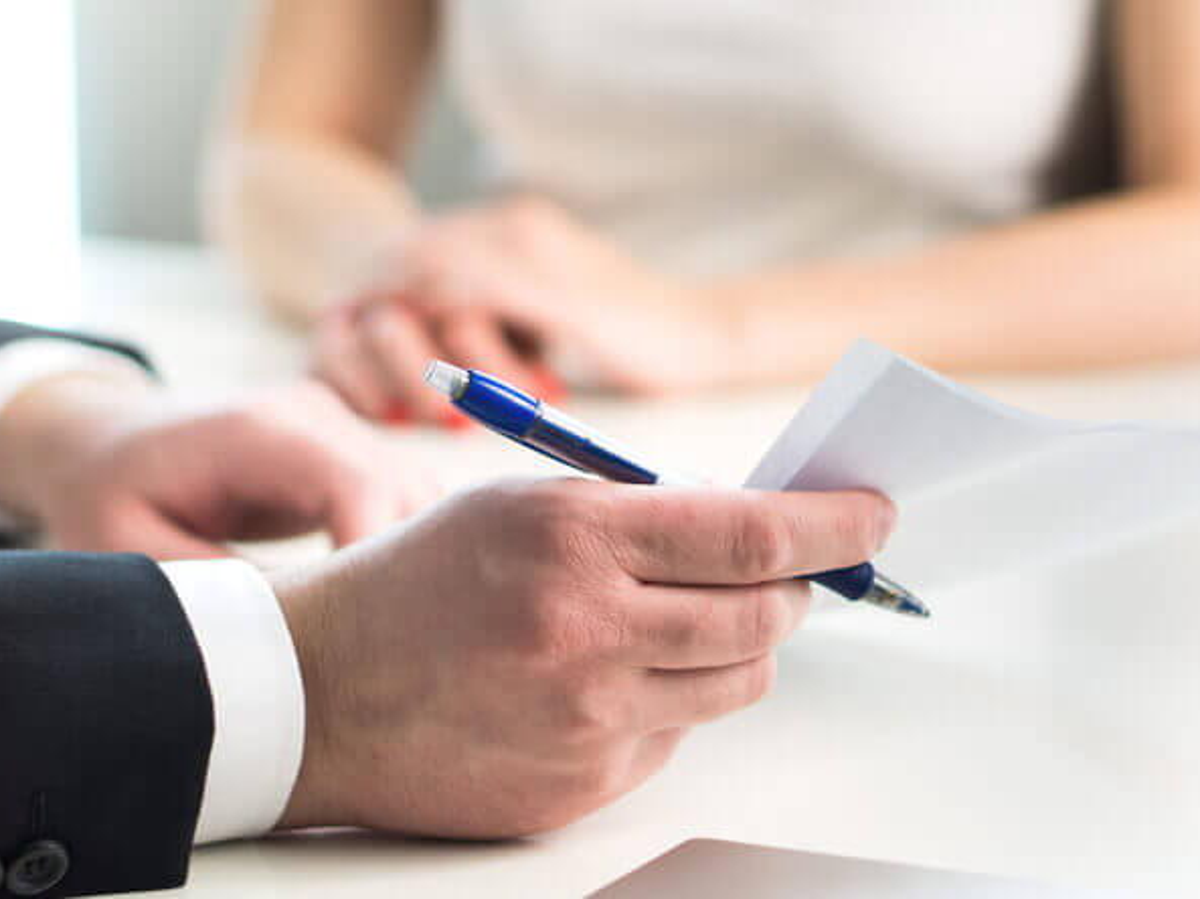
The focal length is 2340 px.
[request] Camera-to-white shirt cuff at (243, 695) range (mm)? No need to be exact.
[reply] 577 millimetres
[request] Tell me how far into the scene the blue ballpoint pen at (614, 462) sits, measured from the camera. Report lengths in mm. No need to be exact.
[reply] 592 millimetres
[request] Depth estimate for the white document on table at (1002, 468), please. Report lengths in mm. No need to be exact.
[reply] 623 millimetres
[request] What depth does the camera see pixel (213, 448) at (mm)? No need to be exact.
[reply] 733 millimetres
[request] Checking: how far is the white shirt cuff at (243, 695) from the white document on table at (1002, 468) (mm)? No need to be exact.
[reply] 203 millimetres
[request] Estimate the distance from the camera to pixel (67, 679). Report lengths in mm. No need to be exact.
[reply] 564 millimetres
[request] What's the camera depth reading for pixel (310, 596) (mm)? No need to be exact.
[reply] 596 millimetres
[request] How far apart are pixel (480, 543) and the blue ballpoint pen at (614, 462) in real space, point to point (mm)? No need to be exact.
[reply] 42 millimetres
